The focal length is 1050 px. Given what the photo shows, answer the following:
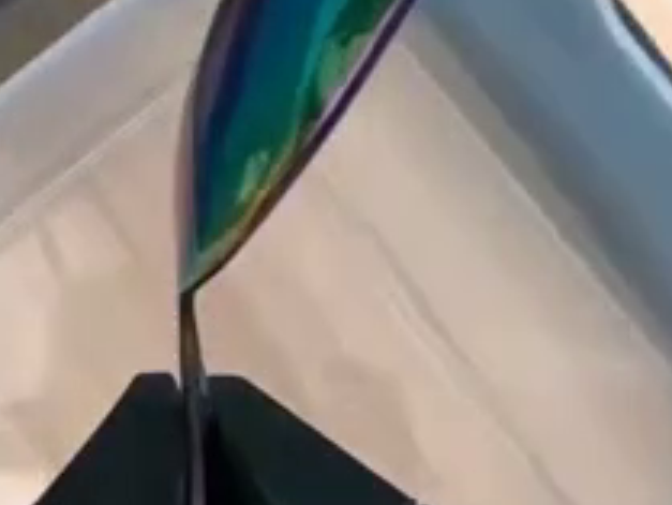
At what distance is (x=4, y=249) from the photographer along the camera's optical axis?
0.190 m

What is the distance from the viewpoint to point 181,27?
0.198 metres

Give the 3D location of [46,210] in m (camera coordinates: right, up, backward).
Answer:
(-0.055, 0.008, -0.192)

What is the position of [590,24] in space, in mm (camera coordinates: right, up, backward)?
(46, 43, -212)

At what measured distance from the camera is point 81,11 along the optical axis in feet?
0.633

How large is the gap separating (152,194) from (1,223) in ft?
0.096

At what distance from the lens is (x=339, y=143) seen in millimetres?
203

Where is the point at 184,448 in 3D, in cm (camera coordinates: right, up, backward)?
(-1.3, -1.6, -8.6)

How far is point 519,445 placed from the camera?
0.684ft

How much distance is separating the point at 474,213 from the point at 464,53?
1.21 inches

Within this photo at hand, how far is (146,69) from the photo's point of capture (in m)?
0.196

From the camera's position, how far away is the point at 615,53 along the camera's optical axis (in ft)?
0.697

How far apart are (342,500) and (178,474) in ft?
0.041

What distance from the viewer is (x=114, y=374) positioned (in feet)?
0.633

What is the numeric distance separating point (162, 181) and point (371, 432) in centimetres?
6.2

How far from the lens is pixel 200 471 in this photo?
8.8 cm
